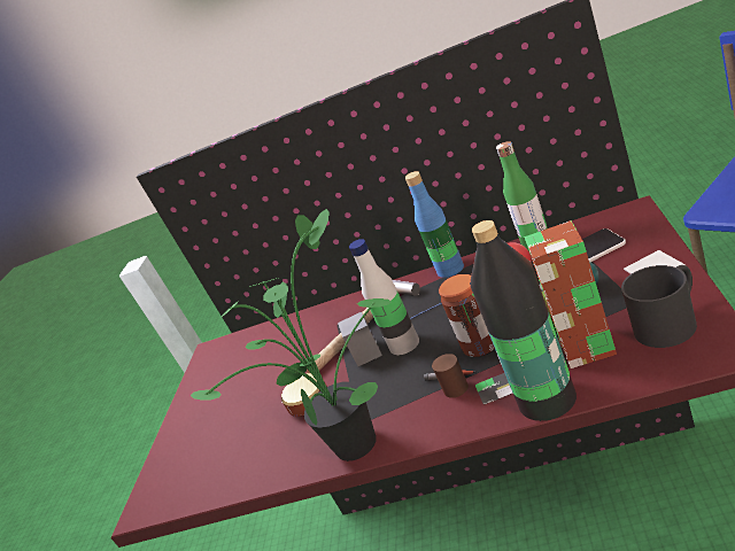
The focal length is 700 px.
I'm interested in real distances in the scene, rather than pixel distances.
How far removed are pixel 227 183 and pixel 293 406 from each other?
25.79 inches

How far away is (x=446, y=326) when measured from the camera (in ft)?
4.326

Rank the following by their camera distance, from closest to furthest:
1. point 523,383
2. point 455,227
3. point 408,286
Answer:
point 523,383, point 408,286, point 455,227

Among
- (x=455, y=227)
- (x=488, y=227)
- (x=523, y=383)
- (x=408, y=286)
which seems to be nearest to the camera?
(x=488, y=227)

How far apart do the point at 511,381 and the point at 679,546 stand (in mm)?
1020

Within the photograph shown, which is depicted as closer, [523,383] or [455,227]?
[523,383]

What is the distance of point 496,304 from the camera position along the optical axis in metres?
0.923

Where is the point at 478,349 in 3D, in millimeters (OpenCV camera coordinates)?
(189, 126, 1186)

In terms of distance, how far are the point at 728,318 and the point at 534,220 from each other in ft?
1.409

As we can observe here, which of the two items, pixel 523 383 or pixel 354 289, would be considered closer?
pixel 523 383

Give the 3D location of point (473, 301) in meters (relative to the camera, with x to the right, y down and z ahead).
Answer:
(0.175, 0.042, 1.146)

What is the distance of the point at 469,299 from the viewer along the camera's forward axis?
45.02 inches

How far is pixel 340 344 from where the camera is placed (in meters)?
1.384

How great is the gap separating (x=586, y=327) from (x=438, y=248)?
0.450 metres

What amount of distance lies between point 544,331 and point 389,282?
0.362 metres

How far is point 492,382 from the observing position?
113.1 centimetres

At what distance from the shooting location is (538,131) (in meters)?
1.568

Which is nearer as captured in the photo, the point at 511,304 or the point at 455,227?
the point at 511,304

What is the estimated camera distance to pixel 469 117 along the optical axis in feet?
5.120

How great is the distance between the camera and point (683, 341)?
1.036 metres

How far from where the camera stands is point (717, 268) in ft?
8.245

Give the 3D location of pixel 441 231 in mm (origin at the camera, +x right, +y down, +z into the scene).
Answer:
(151, -90, 1421)

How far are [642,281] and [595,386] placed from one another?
7.35 inches
